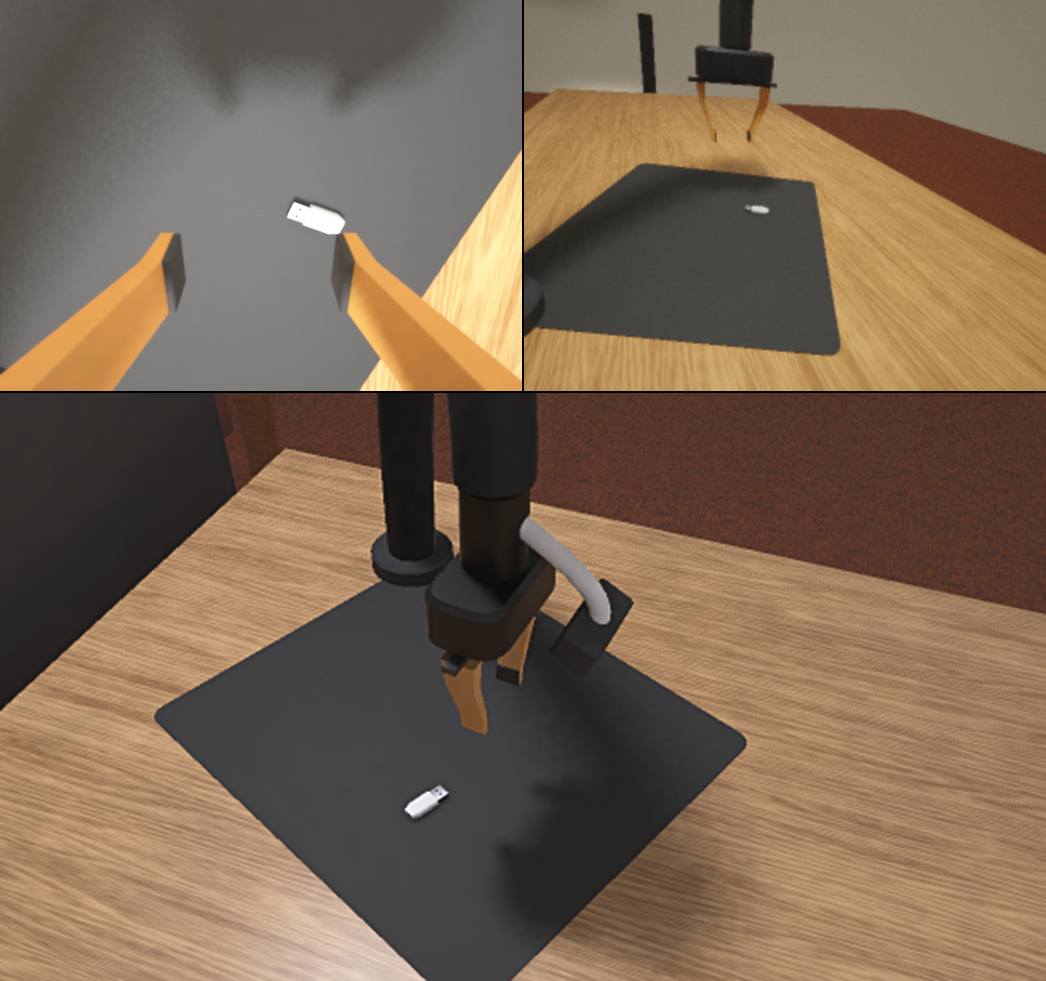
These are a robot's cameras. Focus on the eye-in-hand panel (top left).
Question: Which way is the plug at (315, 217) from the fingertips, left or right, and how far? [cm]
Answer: right: 3.7 centimetres

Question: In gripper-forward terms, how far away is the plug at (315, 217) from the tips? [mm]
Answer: 99 millimetres

